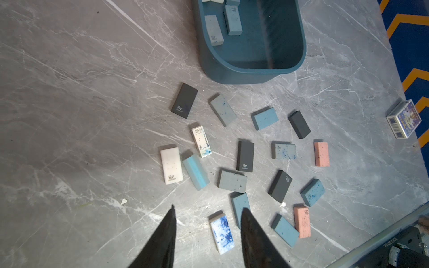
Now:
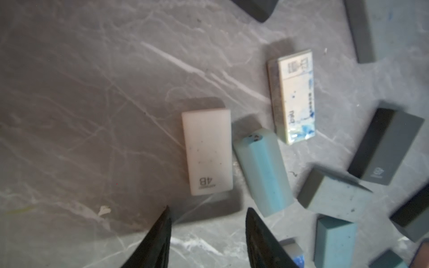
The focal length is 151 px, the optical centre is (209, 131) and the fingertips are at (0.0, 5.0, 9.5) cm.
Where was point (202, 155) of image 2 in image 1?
[168, 165]
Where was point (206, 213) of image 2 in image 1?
[173, 198]
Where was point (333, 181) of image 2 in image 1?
[226, 172]
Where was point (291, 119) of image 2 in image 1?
[200, 148]
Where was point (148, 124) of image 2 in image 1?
[146, 157]
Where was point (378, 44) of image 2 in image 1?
[224, 120]
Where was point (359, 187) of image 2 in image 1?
[239, 174]
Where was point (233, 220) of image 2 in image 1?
[187, 201]
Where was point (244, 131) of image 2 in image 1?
[186, 156]
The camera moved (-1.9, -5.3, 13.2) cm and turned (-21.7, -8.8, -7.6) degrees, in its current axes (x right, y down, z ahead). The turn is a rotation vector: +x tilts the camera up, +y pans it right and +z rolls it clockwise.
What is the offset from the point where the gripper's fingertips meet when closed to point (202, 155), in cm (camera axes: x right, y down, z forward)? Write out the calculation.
Match in image 1: (168, 165)
Lens distortion: small
Corrected for the turn = (168, 165) rotated by (21.7, 8.8, 7.6) degrees = (192, 103)
Disparity in y = 103 - 155 = -52 px
Pixels from centre = 103 - 131 = -28 px
Depth = (focal length × move down - pixels from centre × move ahead) / disparity = (151 × (-5.3) - (-28) × 13.2) / (-52) = (-800.3 - (-369.6)) / (-52) = -430.7 / (-52) = 8.3 cm
Right of the camera = (x - centre x) × depth / focal length = (202 - 209) × 8.3 / 151 = -0.4 cm
Down from the camera = (y - centre y) × depth / focal length = (155 - 131) × 8.3 / 151 = 1.3 cm
From the fingertips = (right, down, depth) - fingertips = (-0.4, 1.3, 8.3) - (0.0, 5.0, 9.5) = (-0.4, -3.7, -1.2) cm
Between the fingers? no
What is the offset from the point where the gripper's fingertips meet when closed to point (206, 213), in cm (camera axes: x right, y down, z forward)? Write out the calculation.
Match in image 1: (173, 198)
Lens distortion: small
Corrected for the turn = (173, 198) rotated by (21.7, 8.8, 7.6) degrees = (195, 133)
Disparity in y = 133 - 213 = -80 px
Pixels from centre = 133 - 131 = 2 px
Depth = (focal length × move down - pixels from centre × move ahead) / disparity = (151 × (-5.3) - 2 × 13.2) / (-80) = (-800.3 - 26.4) / (-80) = -826.7 / (-80) = 10.3 cm
Right of the camera ≈ -0.2 cm
Down from the camera ≈ 5.3 cm
From the fingertips = (right, down, depth) - fingertips = (-0.2, 5.3, 10.3) - (0.0, 5.0, 9.5) = (-0.2, 0.3, 0.8) cm
Between the fingers? maybe
